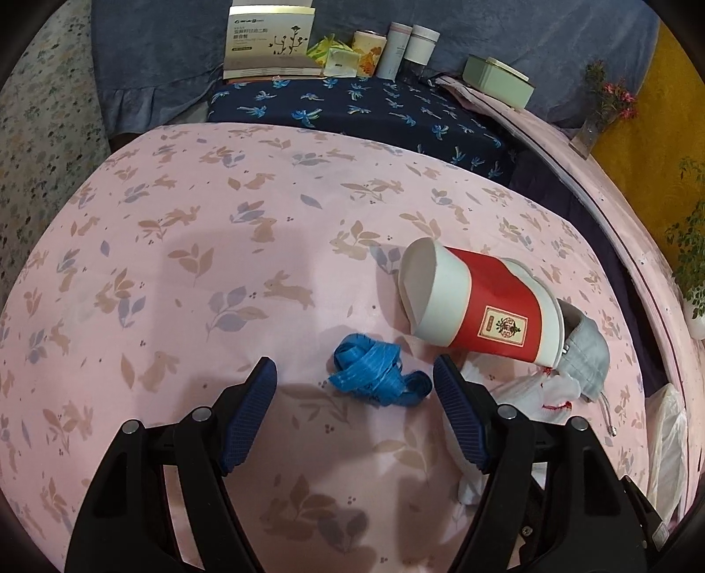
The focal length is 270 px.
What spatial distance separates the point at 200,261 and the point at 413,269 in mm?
122

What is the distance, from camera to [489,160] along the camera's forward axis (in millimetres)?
557

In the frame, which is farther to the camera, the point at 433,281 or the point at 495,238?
the point at 495,238

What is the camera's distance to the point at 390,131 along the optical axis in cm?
40.8

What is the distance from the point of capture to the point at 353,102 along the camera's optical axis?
1.346 feet

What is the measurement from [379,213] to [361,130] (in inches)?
11.01

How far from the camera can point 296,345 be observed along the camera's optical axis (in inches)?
4.98

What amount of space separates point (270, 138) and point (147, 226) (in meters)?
0.15

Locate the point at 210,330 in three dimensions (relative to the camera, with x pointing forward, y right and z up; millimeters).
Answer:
(122, -72, -22)

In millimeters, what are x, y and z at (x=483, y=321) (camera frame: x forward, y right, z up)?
(109, 57, -15)

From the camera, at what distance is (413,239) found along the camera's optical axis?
18.5 cm

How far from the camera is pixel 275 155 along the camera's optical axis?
21.6cm

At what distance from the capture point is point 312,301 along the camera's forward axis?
0.14 metres

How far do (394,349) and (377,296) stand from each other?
47mm

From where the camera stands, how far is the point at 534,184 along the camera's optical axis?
22.49 inches

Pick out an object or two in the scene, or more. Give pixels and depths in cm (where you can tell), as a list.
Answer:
- red-and-white paper cup (476, 308): 10.9 cm
- white plastic bag (669, 418)
- crumpled blue strap (374, 374): 9.9 cm

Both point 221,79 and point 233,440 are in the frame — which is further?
point 221,79

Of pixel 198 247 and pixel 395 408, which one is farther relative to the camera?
pixel 198 247
